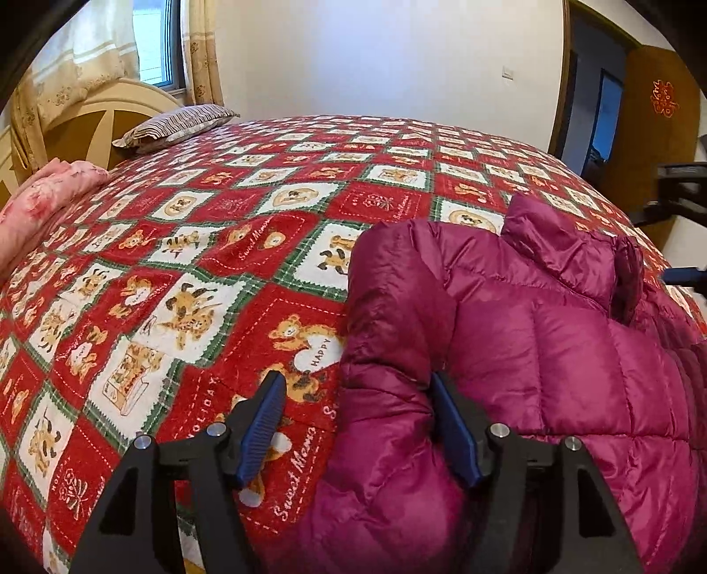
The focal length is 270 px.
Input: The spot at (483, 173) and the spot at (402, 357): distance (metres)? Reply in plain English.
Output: Roughly 0.428 m.
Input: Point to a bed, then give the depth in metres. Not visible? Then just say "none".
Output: (398, 146), 0.497 m
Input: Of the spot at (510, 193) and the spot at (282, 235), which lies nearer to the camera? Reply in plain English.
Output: Should be the spot at (282, 235).
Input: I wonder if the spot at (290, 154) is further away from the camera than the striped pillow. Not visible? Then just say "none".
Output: No.
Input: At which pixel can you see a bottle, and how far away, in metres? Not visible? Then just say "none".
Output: none
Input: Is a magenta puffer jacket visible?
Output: Yes.
